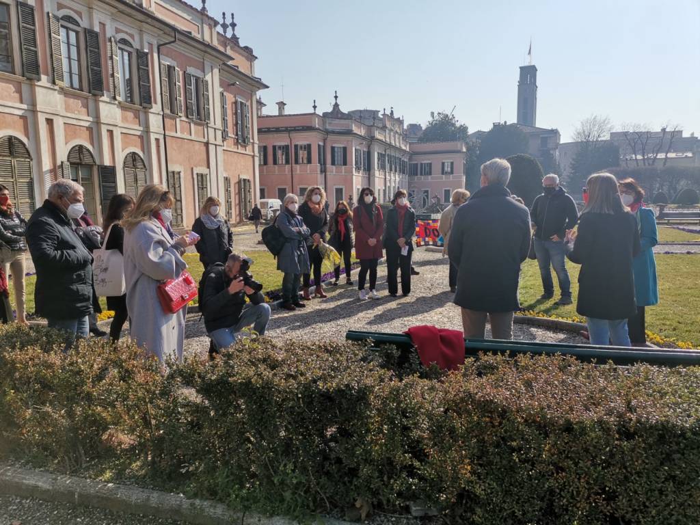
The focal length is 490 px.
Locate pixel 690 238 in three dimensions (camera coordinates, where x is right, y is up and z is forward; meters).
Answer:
(14.58, 1.04, 20.81)

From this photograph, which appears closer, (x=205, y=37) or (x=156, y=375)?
(x=156, y=375)

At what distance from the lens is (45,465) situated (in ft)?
10.3

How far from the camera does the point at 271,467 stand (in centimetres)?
264

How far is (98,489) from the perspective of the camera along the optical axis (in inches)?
114

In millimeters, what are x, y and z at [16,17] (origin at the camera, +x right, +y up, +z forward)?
(-9908, 7286, 14461)

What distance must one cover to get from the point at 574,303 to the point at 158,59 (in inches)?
786

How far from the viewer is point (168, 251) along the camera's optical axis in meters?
4.00

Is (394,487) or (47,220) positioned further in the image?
(47,220)

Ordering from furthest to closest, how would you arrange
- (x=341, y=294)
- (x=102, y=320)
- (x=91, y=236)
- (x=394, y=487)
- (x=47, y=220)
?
(x=341, y=294) > (x=102, y=320) > (x=91, y=236) > (x=47, y=220) > (x=394, y=487)

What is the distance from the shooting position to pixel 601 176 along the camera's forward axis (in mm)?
4371

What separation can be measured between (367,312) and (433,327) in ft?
15.3

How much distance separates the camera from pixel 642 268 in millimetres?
5086

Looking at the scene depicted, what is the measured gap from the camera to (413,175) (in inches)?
2800

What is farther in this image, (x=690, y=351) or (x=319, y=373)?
(x=690, y=351)

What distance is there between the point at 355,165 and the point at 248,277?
46.9 m

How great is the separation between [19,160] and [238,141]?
15.0m

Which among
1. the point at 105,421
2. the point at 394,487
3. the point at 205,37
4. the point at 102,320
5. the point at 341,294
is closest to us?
the point at 394,487

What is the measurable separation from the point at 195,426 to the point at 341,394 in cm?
100

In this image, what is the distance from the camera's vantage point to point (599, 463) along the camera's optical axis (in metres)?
2.20

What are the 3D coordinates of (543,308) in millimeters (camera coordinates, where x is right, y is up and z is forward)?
(3099, -740, 7805)

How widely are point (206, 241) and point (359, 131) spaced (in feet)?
153

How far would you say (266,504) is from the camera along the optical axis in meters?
2.60
